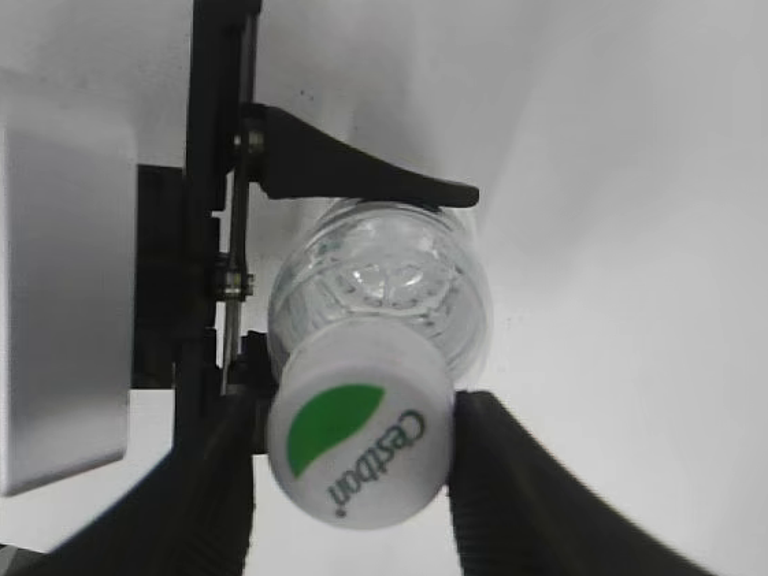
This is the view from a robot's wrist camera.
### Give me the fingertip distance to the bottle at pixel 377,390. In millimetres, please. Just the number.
20

